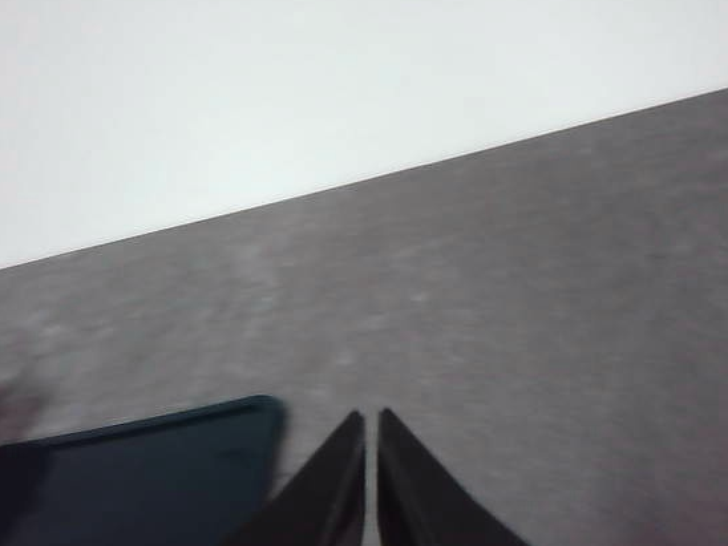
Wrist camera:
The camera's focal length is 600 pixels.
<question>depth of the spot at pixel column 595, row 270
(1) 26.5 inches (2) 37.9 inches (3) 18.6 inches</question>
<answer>3</answer>
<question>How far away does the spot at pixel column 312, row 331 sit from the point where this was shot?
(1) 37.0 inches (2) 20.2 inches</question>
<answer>2</answer>
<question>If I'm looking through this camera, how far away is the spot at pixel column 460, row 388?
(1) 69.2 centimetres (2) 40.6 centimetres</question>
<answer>2</answer>
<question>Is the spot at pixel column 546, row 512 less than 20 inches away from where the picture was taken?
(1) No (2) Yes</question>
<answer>2</answer>
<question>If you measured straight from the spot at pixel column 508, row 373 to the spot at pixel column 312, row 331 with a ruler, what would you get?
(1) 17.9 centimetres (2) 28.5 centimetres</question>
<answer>1</answer>
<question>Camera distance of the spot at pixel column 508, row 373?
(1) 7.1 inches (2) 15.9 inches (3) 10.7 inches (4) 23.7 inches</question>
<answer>2</answer>
